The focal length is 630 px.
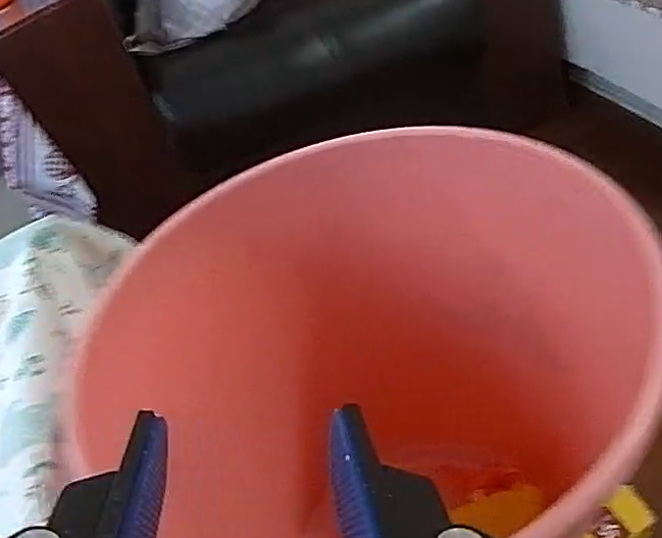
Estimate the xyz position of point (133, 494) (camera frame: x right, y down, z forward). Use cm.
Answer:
(-3.0, 3.5, 8.9)

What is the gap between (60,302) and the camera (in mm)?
341

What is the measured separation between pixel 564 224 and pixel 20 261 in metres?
0.302

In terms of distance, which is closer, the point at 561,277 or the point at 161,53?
the point at 561,277

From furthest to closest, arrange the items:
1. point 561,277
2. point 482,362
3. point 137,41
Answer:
point 137,41
point 482,362
point 561,277

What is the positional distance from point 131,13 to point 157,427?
1043mm

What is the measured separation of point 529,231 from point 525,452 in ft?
0.466

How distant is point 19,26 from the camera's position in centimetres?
73.9

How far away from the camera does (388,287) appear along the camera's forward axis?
335 mm

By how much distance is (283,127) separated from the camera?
3.077 ft

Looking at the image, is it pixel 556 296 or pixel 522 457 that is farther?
pixel 522 457

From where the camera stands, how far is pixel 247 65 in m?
0.886

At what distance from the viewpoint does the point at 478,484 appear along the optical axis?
1.144 ft

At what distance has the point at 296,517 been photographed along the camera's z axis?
337mm

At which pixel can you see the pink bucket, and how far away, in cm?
(377, 348), 35.9 cm

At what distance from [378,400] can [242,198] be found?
0.519ft

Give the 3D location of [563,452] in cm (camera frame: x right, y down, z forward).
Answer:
(12.4, 9.5, 30.4)

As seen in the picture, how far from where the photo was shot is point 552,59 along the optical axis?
3.488 ft
